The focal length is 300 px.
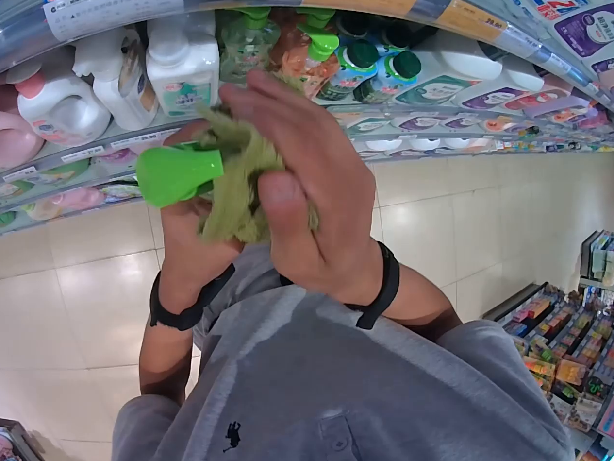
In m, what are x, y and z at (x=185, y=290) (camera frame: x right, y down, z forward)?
(-0.103, 0.052, 0.237)

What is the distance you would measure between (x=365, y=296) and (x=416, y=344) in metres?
0.106

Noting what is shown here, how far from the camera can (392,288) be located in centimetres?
24.8

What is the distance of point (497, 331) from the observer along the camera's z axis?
0.934ft

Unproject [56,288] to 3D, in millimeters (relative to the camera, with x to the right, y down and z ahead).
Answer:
(-1325, 319, 1159)

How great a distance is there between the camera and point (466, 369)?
0.756ft

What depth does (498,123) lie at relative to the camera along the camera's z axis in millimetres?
1075

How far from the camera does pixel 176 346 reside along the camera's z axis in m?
0.286

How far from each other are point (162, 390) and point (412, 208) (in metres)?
1.734

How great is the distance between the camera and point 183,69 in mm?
297

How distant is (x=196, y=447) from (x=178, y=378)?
0.460 feet

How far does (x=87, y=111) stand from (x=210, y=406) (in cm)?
43.8

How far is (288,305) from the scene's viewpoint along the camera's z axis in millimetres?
353

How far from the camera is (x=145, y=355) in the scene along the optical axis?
0.963ft

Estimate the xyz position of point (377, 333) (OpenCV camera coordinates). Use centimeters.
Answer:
(7.8, 10.9, 30.1)

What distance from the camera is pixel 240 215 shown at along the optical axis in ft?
0.455
